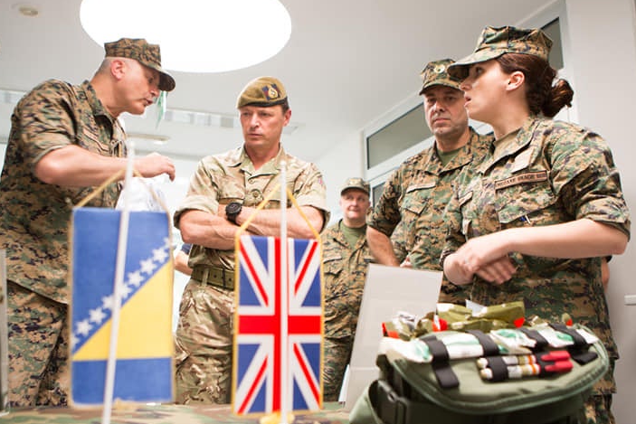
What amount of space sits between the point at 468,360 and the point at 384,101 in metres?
4.49

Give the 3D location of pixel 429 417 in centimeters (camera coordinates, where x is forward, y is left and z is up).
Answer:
(84, -17, -31)

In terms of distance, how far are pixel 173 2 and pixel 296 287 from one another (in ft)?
10.2

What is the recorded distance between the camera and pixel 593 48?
10.4 feet

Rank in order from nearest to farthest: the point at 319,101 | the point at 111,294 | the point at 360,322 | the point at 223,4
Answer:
1. the point at 111,294
2. the point at 360,322
3. the point at 223,4
4. the point at 319,101

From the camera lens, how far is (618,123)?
2.98m

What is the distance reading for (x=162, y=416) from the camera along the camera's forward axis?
1.00 m

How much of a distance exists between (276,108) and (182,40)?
2198 mm

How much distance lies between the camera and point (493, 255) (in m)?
1.26

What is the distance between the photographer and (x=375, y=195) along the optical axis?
5.78 metres

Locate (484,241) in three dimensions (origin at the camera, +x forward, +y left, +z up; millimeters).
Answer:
(1274, -372, -68)

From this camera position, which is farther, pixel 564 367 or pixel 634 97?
pixel 634 97

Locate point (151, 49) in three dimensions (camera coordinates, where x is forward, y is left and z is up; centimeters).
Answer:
(208, 64, 62)

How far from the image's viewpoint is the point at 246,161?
208 cm

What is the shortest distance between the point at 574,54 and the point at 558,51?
0.21 metres

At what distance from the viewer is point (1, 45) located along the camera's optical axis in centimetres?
387

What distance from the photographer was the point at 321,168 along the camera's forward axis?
22.5 feet

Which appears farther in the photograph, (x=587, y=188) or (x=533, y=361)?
(x=587, y=188)

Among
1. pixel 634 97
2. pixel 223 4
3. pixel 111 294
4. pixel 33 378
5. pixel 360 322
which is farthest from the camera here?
pixel 223 4

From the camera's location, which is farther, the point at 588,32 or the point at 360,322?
the point at 588,32

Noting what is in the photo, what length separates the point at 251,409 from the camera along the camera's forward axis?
2.39ft

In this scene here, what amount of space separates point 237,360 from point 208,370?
1131 mm

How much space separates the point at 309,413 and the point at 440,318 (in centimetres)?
33
